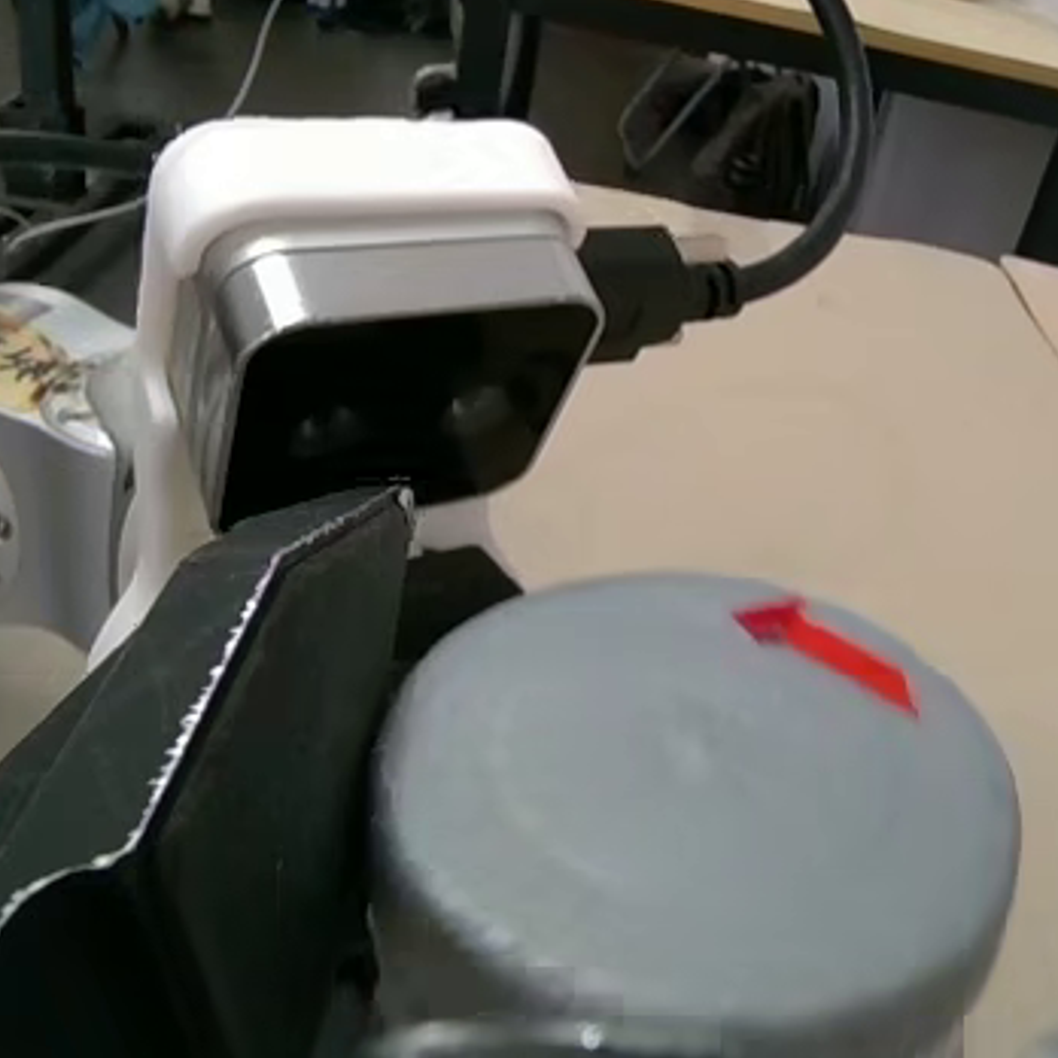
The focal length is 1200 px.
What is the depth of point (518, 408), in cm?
14.8
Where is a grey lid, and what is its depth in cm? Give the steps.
Position in the image: (649, 813)
Opposite edges: (379, 776), (1018, 838)
Size in pixels = sqrt((1018 - 379)**2 + (838 - 776)**2) = 642 px
True size ~ 4.5 cm
Depth = focal length * true size / size in pixels = 1200 * 4.5 / 642 = 8.4 cm
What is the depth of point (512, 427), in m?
0.152
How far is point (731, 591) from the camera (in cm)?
10.5
